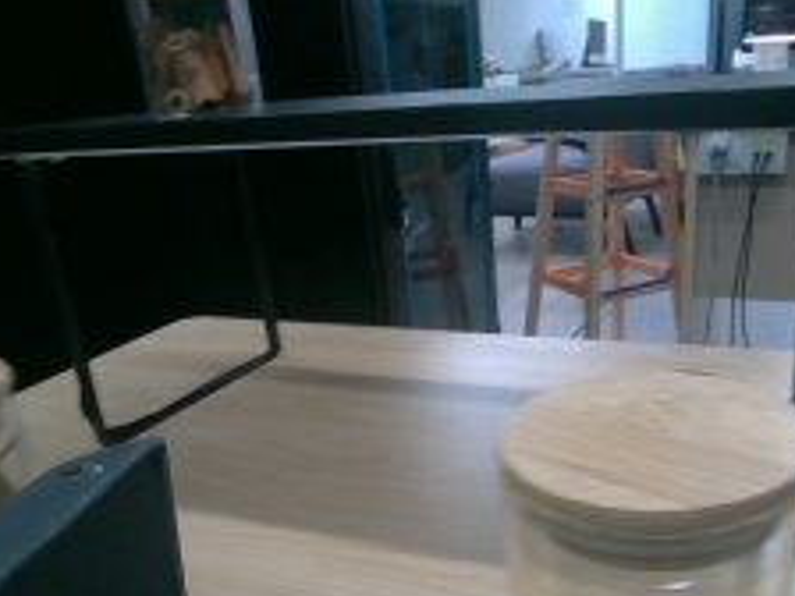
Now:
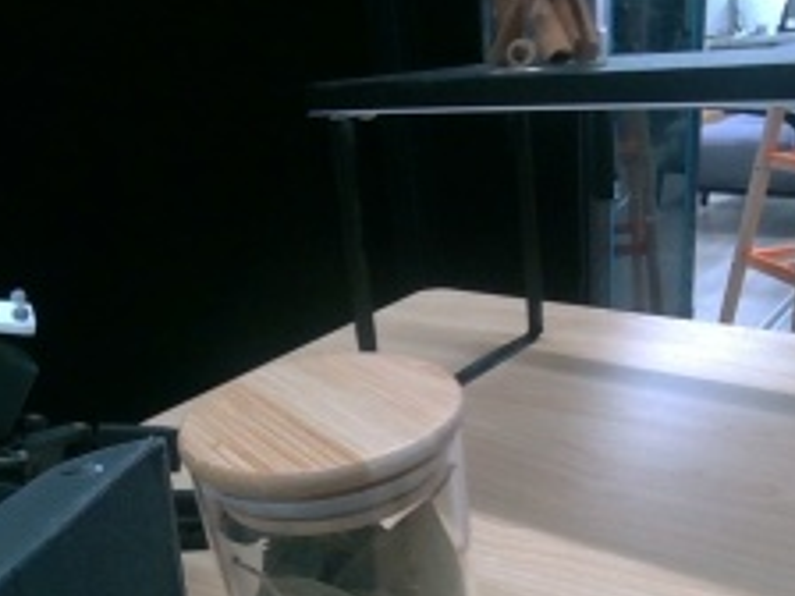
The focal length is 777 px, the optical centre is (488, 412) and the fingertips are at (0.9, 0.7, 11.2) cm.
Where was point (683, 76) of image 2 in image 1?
[333, 118]
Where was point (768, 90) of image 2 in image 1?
[428, 127]
